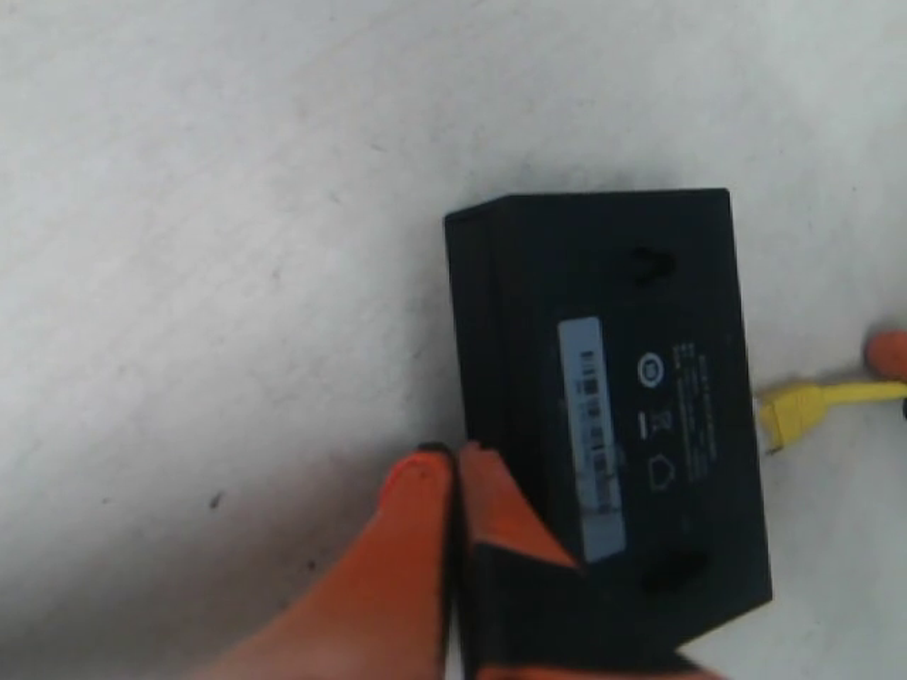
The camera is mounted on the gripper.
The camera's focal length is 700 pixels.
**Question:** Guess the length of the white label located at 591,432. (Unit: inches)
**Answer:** Around 1.6 inches, longest side.

